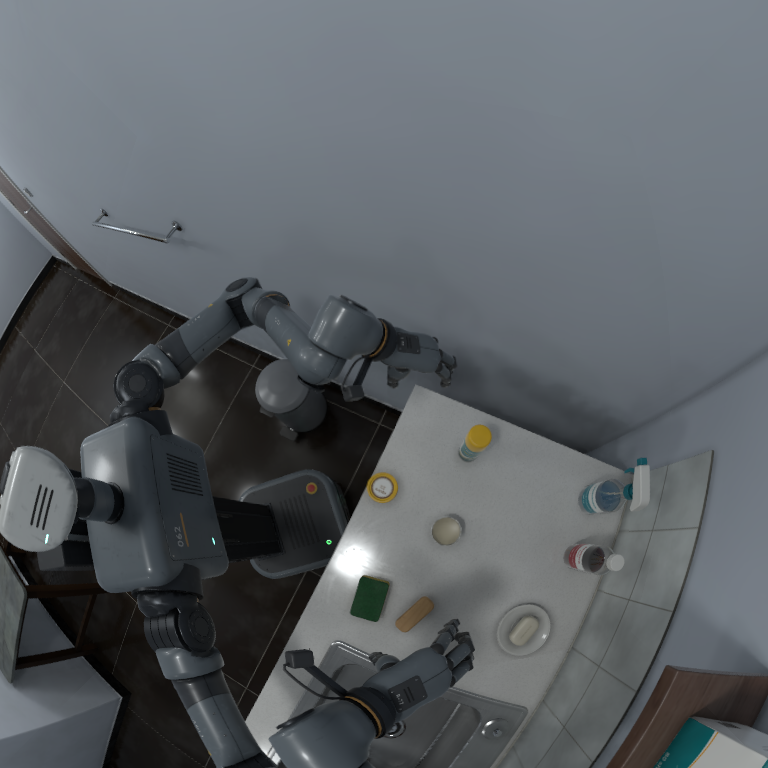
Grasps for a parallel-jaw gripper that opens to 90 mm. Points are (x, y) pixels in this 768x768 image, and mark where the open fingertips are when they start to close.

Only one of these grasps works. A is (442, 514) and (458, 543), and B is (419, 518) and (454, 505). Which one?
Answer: A

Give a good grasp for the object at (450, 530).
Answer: [[439, 548], [452, 513]]

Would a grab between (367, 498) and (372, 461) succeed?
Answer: No

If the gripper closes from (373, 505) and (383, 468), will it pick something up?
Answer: Yes

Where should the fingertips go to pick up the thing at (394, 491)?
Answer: [[379, 469], [386, 506]]

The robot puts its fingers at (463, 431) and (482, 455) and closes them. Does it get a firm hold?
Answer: Yes

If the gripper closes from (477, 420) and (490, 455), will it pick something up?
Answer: Yes

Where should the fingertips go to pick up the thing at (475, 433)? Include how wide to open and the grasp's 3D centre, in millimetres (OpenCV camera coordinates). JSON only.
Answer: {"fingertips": [[464, 430], [490, 449]], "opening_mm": 66, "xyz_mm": [183, 110, 693]}

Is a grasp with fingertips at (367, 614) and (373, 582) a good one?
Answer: No

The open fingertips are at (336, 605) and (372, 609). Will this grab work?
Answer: No

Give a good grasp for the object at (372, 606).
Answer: [[352, 591], [389, 602]]

